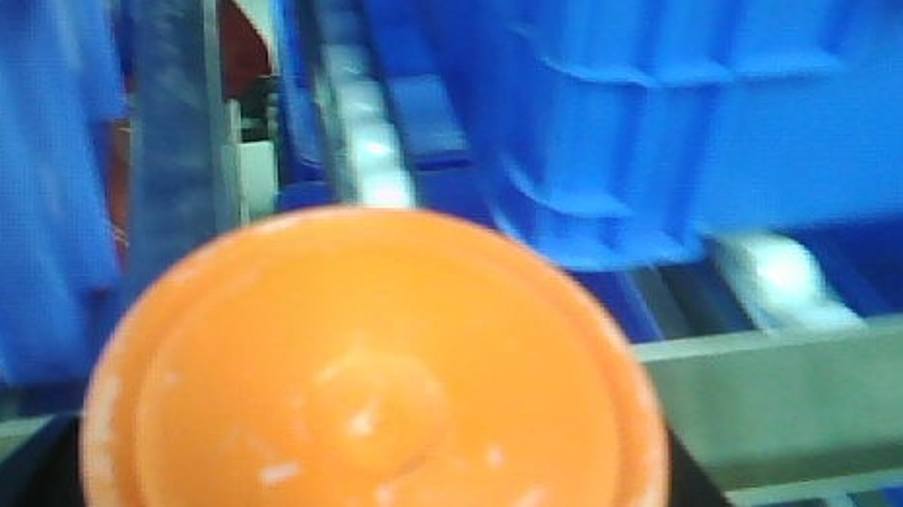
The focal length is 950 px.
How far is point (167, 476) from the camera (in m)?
0.078
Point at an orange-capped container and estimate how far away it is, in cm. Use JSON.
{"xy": [375, 436], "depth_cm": 8.0}
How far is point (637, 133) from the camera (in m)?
0.323
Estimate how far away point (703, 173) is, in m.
0.335
